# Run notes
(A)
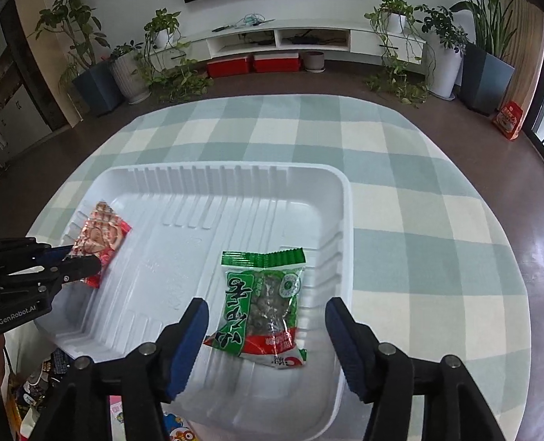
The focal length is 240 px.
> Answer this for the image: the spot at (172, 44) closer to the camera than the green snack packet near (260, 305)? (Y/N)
N.
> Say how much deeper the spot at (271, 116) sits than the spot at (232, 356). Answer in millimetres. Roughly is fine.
Roughly 152 mm.
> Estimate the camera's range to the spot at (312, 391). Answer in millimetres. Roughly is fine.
Roughly 116 mm.
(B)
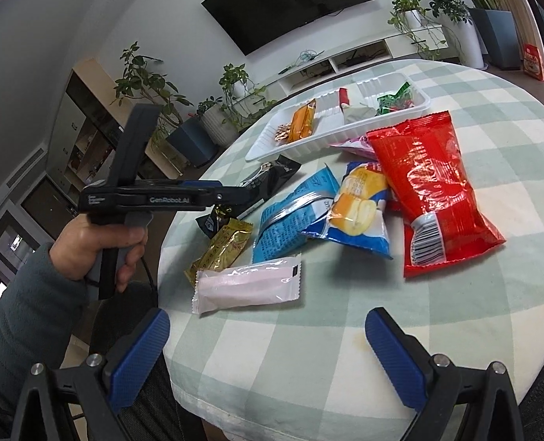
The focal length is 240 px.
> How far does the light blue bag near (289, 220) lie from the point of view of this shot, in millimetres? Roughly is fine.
Roughly 197 mm.
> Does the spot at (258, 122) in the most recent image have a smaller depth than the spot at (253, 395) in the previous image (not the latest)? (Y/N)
N.
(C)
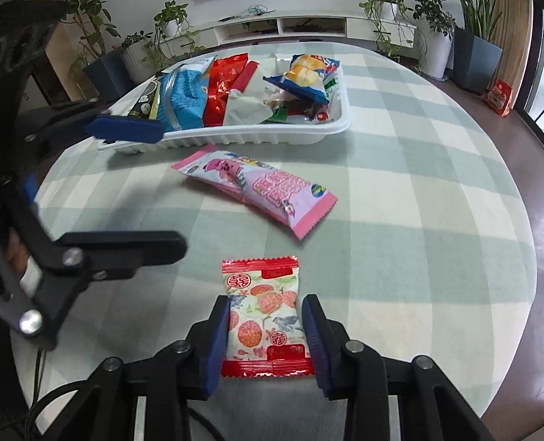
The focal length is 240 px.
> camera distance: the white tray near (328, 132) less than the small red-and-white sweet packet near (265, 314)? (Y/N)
N.
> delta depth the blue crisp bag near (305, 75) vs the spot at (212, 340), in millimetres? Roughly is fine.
Roughly 111 mm.
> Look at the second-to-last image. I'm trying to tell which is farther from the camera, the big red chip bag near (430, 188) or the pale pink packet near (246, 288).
The pale pink packet.
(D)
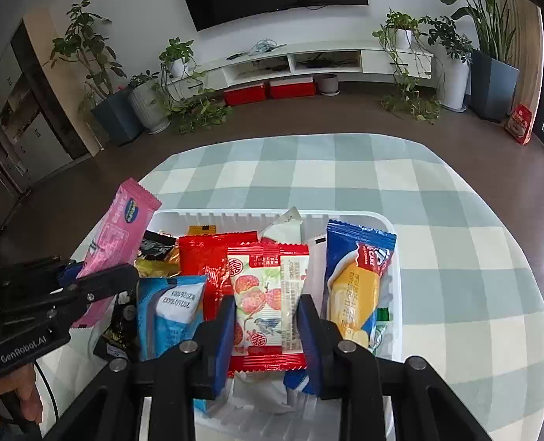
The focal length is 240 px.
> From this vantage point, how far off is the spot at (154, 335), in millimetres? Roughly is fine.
Roughly 136 mm.
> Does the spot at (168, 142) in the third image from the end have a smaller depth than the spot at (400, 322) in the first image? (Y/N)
N.
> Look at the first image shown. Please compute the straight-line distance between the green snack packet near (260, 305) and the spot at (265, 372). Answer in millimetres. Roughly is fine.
Roughly 44 mm.
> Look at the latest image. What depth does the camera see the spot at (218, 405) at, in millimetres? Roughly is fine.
Roughly 138 mm.
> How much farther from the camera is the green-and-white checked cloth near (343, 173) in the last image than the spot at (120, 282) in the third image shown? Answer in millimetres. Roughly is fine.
147 mm.
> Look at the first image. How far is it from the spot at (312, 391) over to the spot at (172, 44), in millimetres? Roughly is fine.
Roughly 2058 mm.
